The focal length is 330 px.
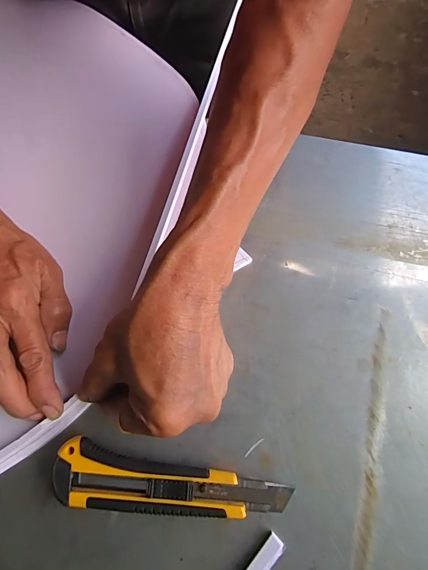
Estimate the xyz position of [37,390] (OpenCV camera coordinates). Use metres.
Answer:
(-0.126, 0.076, 0.238)

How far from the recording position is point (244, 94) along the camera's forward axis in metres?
0.210

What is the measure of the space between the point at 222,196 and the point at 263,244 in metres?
0.114

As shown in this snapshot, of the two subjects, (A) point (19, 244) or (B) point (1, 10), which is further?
(B) point (1, 10)

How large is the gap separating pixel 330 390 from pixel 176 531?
15.1 centimetres

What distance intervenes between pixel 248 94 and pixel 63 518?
0.317m

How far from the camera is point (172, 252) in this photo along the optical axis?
0.194 m

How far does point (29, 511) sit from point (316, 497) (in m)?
0.207

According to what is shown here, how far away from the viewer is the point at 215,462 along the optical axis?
24.5cm

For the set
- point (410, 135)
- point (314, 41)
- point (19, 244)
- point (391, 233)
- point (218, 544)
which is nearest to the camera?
point (314, 41)

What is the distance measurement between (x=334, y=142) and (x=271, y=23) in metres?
0.149

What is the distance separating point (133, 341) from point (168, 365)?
0.077 ft

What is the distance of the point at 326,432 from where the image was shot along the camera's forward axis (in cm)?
25.2

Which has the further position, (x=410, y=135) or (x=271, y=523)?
(x=410, y=135)

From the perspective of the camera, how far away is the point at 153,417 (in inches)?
7.36

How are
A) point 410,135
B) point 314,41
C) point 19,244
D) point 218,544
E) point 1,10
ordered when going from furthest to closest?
point 410,135 → point 1,10 → point 19,244 → point 218,544 → point 314,41

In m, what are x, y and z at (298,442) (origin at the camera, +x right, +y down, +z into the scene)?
(0.064, 0.118, 0.251)

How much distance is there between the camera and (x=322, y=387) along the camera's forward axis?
0.859ft

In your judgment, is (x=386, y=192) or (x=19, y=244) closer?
(x=19, y=244)

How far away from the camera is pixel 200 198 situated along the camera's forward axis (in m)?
0.198

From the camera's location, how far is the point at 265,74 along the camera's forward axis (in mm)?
208

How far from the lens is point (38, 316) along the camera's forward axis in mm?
251

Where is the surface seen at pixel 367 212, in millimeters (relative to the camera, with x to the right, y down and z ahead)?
(142, -67, 309)
